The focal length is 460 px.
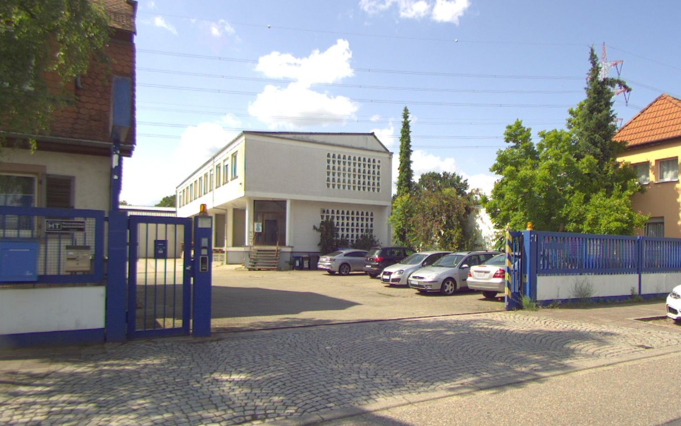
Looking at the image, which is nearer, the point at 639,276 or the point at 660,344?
the point at 660,344

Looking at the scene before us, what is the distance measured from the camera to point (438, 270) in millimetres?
15983

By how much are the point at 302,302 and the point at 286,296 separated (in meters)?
1.70

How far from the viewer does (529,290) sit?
11229 mm

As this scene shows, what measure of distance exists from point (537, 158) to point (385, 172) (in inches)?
566

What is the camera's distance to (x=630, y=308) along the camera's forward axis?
1080 centimetres

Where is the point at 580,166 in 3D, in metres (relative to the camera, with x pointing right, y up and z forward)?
(9.76, 1.84, 18.25)

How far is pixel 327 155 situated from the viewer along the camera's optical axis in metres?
32.7

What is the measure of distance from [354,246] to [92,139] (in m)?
23.2

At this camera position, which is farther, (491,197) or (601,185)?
(491,197)

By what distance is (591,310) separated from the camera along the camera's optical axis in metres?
10.4

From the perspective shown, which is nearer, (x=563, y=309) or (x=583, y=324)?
(x=583, y=324)

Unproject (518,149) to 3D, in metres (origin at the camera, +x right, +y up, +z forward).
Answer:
(8.81, 3.00, 22.45)

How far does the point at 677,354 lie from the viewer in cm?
649

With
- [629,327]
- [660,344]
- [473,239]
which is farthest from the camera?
[473,239]

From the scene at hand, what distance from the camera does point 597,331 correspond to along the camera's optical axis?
8.27 m

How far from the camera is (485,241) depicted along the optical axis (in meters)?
25.5

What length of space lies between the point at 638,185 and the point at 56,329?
21.8 meters

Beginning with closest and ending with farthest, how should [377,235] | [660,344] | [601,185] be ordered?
[660,344] < [601,185] < [377,235]

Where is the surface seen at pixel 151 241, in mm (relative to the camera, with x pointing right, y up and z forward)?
(-3090, -460, 7715)

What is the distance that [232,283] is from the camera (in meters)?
18.9

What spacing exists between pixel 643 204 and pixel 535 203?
6.69 metres

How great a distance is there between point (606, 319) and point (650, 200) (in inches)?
533
